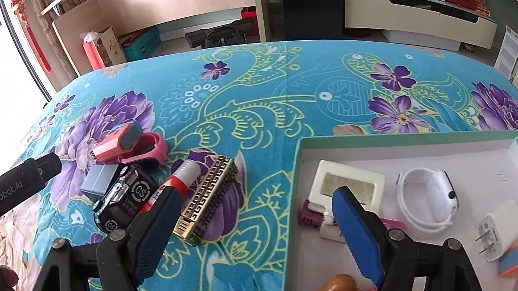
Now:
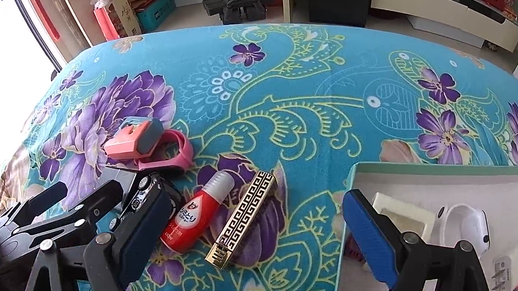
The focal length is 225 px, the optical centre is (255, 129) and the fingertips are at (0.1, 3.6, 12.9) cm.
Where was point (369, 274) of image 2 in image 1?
[328, 242]
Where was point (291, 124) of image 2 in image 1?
[250, 121]
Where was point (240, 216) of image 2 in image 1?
[202, 192]
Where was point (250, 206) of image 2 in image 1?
[211, 184]
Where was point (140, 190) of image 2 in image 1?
[120, 176]
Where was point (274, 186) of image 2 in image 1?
[233, 169]
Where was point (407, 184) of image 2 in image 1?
[359, 158]
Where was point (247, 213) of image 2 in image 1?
[208, 189]
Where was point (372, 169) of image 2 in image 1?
[319, 145]
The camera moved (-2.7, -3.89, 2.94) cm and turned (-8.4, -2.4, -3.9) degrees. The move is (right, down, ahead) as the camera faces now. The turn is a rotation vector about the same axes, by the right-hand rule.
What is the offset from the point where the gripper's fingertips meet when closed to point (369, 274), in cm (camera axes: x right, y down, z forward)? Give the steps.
Same point in image 1: (328, 242)
Lens distortion: too large to triangulate
Estimated depth ~ 11.9 cm
Right of the camera ~ 8.0 cm
Down from the camera ~ 10.3 cm
From the fingertips = (right, down, depth) - fingertips = (8.0, 10.3, 11.9) - (0.1, 3.6, 12.9) = (7.9, 6.7, -1.0) cm
Between the fingers? no
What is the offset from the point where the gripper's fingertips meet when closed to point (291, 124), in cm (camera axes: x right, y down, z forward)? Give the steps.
Same point in image 1: (250, 121)
Lens distortion: small
With the camera's turn undone = (250, 121) rotated by (8.4, 2.4, 3.9) degrees = (261, 88)
Shift in y = 88 - 124 = -36 px
Pixels from centre = 88 - 129 = -41 px
Depth = (focal length * move down - pixels from centre * move ahead) / shift = (225 * (-3.89) - (-41) * 2.94) / (-36) = (-875.25 - (-120.54)) / (-36) = -754.71 / (-36) = 21.0 cm
Right of the camera = (x - centre x) * depth / focal length = (291 - 255) * 21.0 / 225 = 3.4 cm
Down from the camera = (y - centre y) * depth / focal length = (124 - 129) * 21.0 / 225 = -0.5 cm
From the fingertips = (right, down, depth) - fingertips = (3.4, -0.5, 21.0) - (0.1, 3.6, 12.9) = (3.3, -4.1, 8.1) cm
Between the fingers? no
